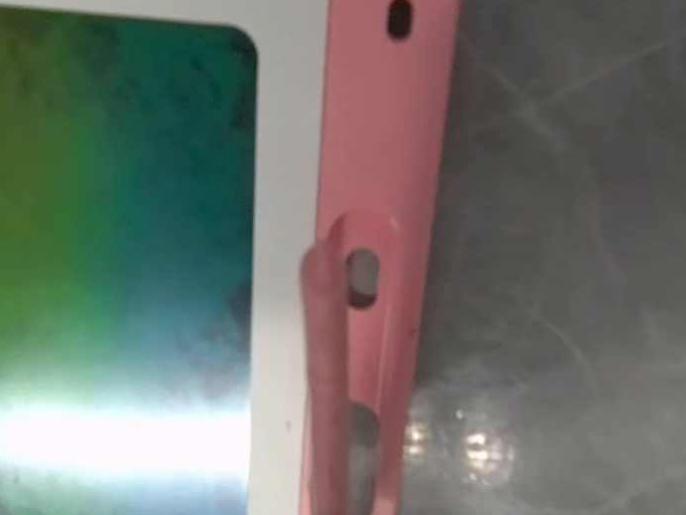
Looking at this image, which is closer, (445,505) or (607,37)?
(607,37)

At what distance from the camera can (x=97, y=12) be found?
3.27 inches

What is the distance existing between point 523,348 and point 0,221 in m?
0.080

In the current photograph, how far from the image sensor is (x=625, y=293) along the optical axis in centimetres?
10.2

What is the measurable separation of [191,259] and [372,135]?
1.22 inches

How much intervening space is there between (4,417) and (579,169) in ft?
0.315

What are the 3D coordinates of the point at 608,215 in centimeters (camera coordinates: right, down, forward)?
(3.7, -0.6, 9.7)

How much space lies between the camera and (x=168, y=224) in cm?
9.4

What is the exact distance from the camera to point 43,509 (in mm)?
114

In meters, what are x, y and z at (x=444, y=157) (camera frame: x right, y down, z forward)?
(0.014, -0.013, 0.094)

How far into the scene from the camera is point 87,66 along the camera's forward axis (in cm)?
8.5

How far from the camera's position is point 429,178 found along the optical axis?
91mm

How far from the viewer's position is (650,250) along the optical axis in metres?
0.100

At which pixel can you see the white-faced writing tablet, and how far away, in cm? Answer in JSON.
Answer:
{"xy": [405, 100], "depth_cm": 8.7}

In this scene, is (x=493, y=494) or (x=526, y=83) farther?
(x=493, y=494)

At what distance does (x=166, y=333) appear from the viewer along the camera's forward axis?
10.1 centimetres

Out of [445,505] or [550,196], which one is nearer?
[550,196]

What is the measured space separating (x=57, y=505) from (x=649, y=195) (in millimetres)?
105
